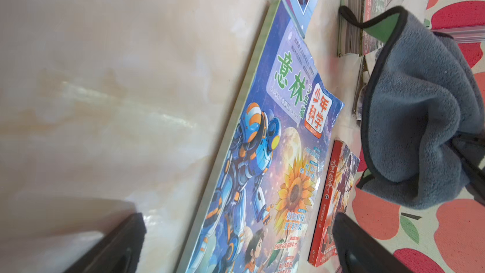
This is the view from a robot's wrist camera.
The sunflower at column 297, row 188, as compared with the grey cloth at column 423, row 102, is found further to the left in the image.
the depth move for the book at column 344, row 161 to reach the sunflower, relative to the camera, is closer
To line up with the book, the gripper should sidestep right.
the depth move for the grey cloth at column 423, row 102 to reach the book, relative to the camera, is farther
